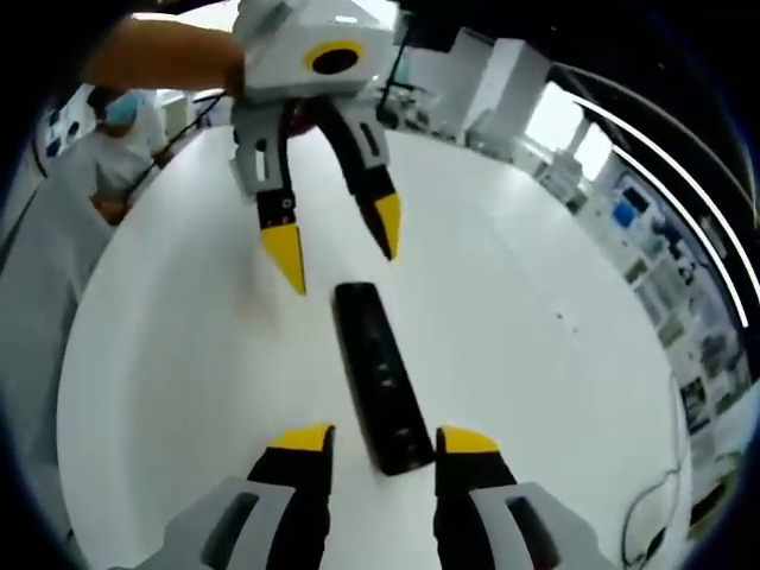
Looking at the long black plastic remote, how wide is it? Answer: 0.04 metres
